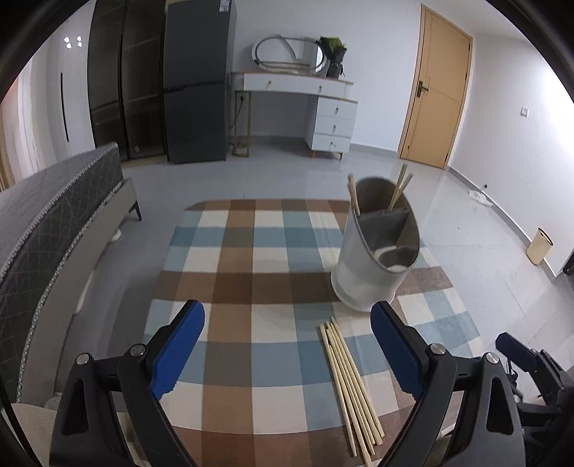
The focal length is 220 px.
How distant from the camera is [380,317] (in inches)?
3.91

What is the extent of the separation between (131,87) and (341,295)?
6.537 feet

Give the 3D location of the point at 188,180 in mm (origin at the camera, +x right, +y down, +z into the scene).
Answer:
(-660, -440, 1356)

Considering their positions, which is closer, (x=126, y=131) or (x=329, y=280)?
(x=329, y=280)

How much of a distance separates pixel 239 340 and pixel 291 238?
231 millimetres

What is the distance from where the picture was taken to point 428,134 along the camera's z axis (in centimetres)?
206.1

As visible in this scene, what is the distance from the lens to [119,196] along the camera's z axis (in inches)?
29.75

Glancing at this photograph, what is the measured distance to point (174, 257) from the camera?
1.243 ft

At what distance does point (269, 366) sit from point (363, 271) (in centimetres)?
17.2

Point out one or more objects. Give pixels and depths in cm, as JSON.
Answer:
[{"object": "counter", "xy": [233, 258], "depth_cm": 39.1}]

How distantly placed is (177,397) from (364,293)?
0.287 m

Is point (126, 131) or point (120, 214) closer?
point (120, 214)

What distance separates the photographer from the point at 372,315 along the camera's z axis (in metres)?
0.109

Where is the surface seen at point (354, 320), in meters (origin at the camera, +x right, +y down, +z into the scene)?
(0.104, 0.115, 0.314)

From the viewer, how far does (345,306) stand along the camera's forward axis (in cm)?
33.2

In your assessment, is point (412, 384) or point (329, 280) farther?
point (329, 280)

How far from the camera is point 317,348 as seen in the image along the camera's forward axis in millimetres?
277

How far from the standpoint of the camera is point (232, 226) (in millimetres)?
460
